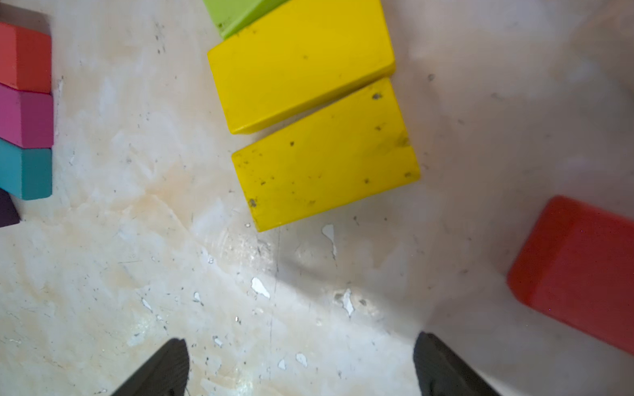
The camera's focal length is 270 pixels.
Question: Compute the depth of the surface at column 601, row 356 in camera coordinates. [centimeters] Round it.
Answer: 9cm

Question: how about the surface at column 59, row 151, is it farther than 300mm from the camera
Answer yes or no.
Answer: No

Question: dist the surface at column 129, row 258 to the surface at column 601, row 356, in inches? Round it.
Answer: 8in

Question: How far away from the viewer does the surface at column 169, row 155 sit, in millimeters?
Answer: 129mm

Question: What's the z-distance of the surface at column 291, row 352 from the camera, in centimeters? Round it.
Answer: 13cm

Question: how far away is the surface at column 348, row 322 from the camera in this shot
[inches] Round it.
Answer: 5in

